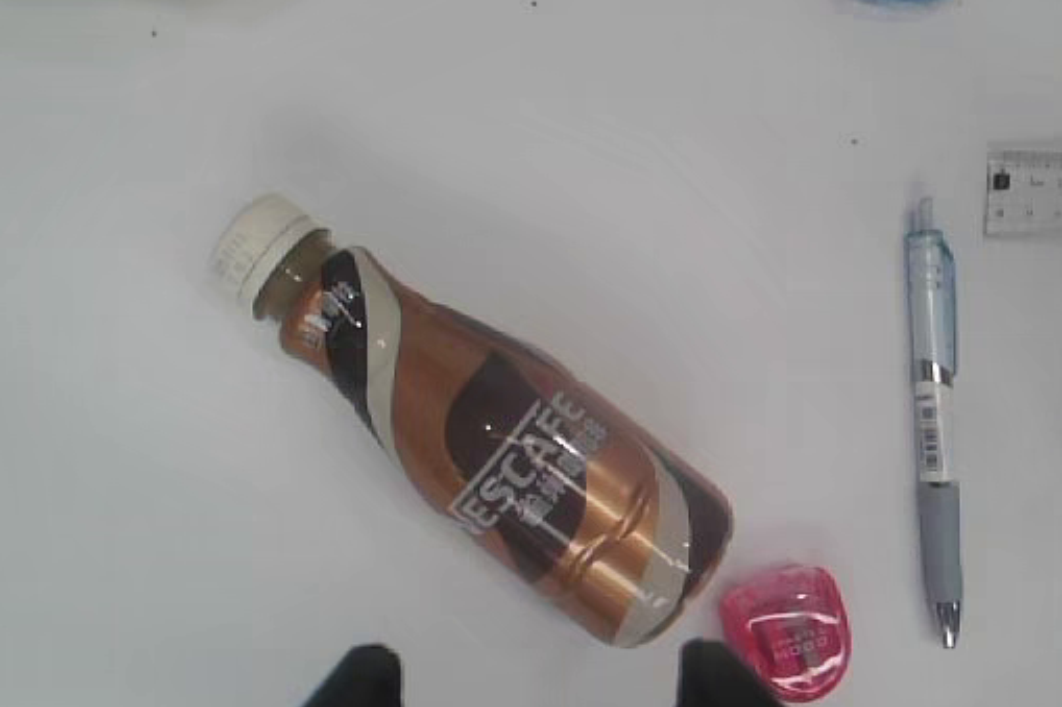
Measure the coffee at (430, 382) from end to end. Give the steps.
Physical size: about 16.5 cm
Opposite edges: (232, 224), (696, 595)
Apparent size = sqrt((696 - 232)^2 + (595 - 224)^2) = 594 px
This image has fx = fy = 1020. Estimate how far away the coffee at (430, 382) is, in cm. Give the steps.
Depth = focal length * physical size / apparent size = 1020 * 16.5 / 594 = 28.3 cm
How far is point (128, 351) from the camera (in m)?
0.32
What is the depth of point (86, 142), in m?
0.32
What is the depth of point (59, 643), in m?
0.32
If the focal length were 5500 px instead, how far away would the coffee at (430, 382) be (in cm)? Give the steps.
Depth = focal length * physical size / apparent size = 5500 * 16.5 / 594 = 152.8 cm
